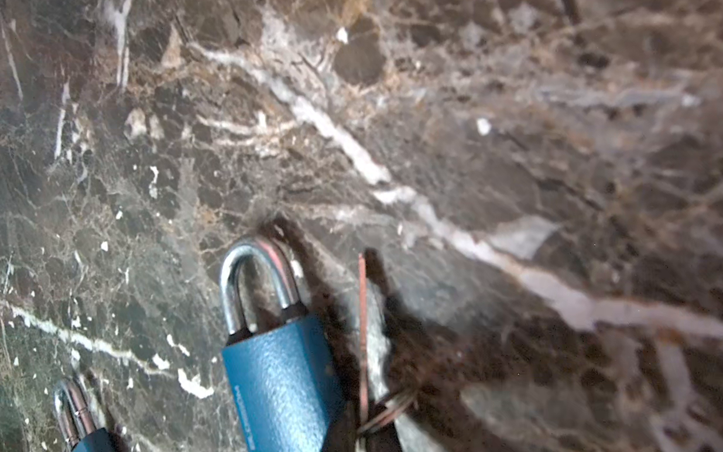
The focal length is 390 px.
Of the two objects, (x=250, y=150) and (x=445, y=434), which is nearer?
(x=445, y=434)

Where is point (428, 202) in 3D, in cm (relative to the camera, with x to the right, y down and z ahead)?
(1.6, -0.5, 9.7)

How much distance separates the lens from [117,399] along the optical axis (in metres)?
0.188

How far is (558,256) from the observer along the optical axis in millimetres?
83

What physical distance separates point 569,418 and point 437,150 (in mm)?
61

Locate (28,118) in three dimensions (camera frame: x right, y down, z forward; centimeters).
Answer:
(-19.2, -5.8, 22.0)

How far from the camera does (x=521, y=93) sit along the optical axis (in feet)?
0.275

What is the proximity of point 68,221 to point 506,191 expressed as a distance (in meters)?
0.217

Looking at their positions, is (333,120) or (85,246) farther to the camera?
(85,246)

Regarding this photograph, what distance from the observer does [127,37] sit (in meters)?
0.161

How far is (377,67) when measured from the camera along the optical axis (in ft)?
0.330

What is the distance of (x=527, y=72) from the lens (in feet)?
0.271

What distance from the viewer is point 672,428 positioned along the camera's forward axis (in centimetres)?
7.6

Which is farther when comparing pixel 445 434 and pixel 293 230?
pixel 293 230

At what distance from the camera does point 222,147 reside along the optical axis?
13.5 centimetres

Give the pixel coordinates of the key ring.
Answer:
(386,410)

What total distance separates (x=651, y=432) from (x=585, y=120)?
2.26 inches

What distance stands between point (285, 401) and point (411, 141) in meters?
0.073
